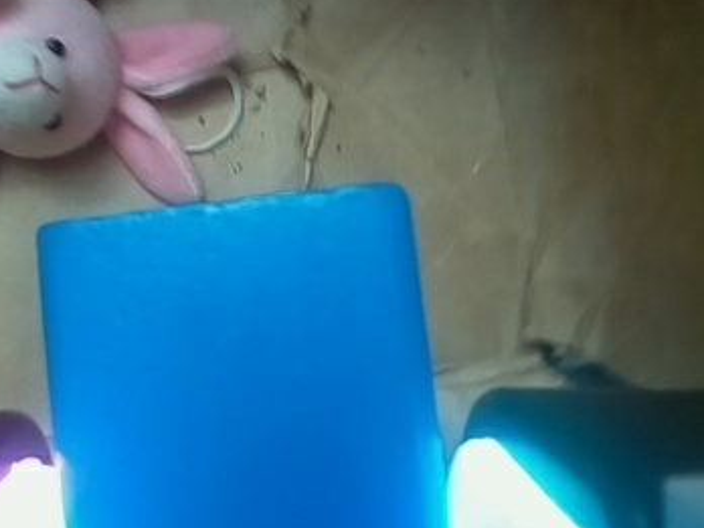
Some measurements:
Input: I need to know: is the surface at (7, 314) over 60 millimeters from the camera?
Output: Yes
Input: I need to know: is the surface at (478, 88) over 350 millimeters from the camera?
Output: No
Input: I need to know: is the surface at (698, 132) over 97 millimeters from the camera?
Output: Yes
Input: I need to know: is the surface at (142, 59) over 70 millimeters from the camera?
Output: Yes
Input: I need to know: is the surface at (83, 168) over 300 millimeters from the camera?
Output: No
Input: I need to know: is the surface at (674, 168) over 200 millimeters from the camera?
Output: No
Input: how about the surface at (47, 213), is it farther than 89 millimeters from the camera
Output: Yes
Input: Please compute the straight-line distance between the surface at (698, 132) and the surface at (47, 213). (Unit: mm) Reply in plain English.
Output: About 145 millimeters, straight-line.
